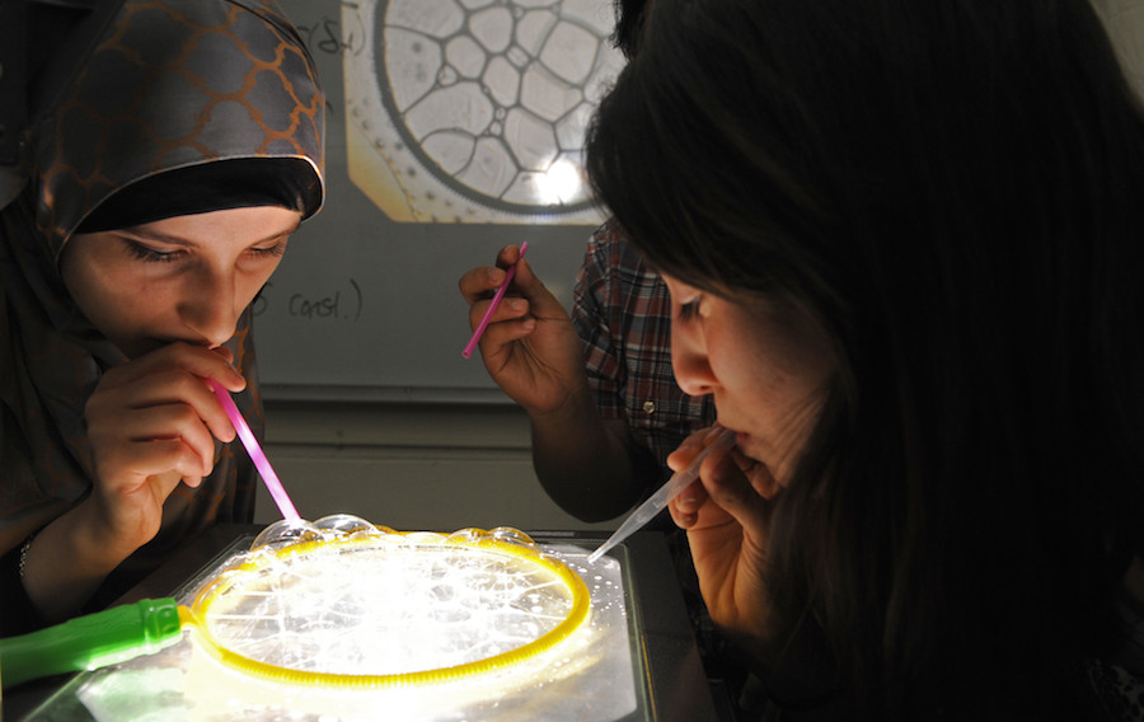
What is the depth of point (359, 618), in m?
0.537
